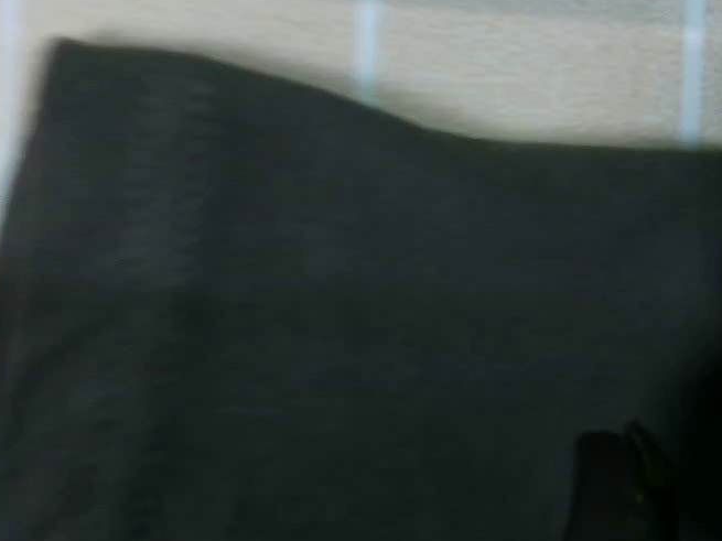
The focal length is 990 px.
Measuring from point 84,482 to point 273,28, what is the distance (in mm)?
66

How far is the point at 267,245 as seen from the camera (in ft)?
0.456

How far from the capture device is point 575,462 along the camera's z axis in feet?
0.446

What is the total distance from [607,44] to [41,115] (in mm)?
80

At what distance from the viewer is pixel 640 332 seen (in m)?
0.139

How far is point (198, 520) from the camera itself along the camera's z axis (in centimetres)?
13.7

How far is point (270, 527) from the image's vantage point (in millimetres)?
137

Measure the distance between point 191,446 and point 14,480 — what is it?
2.2 centimetres

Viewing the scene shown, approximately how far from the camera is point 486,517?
0.137 m

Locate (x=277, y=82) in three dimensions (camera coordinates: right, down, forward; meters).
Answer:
(-0.011, -0.026, 0.139)

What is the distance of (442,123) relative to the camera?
14.2 centimetres

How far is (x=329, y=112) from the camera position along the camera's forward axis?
13.8 cm

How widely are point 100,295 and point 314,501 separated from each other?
3.9 cm

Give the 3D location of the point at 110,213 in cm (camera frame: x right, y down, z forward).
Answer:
(-3.3, -0.8, 13.7)

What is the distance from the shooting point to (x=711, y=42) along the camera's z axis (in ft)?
0.472

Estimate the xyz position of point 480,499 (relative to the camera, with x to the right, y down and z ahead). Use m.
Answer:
(0.016, 0.032, 0.137)

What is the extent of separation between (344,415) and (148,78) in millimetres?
53

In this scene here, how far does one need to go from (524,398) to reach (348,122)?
4.6cm
